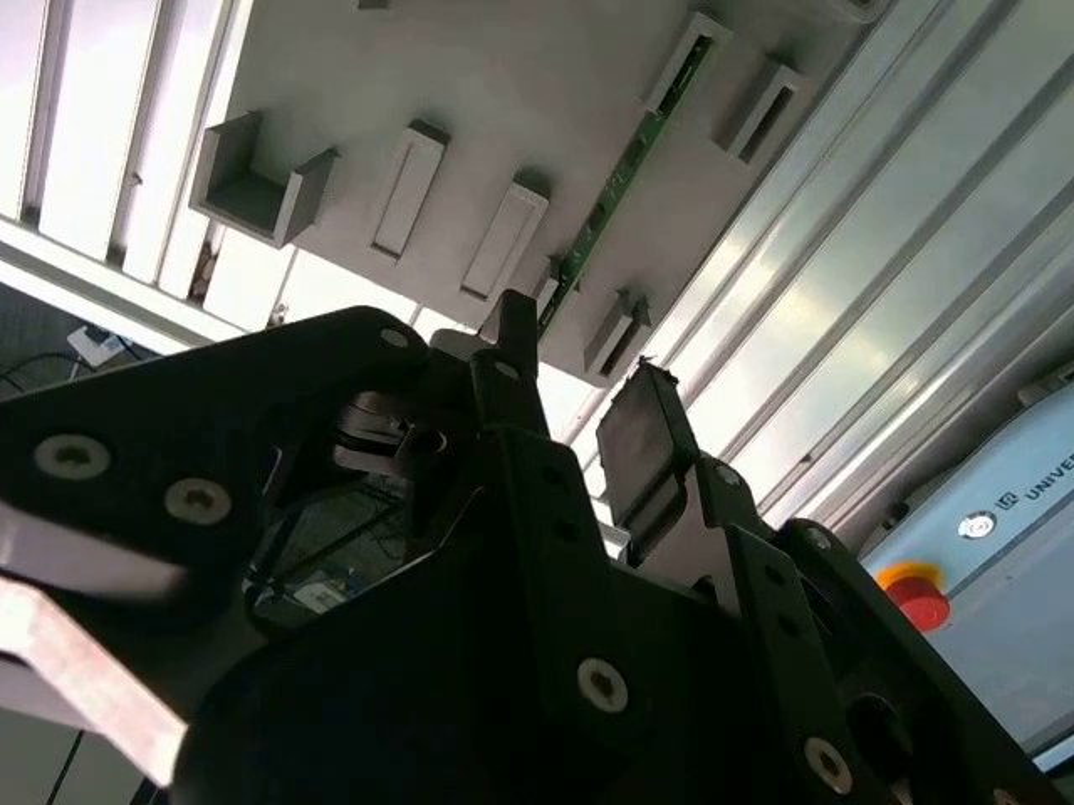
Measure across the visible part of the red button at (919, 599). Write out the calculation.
True span ≈ 2.9 cm
Opposite edges: (901, 579), (942, 624)
Span in pixels = √((942 − 901)² + (624 − 579)²) = 61 px
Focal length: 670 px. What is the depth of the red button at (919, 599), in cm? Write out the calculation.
Distance from the camera = focal length × true span ÷ span in pixels = 670 × 2.9 ÷ 61 = 31.9 cm
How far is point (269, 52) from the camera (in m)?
0.26
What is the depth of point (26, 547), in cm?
6.1
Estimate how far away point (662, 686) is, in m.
0.08
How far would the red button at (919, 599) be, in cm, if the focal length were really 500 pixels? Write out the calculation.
Distance from the camera = focal length × true span ÷ span in pixels = 500 × 2.9 ÷ 61 = 23.8 cm
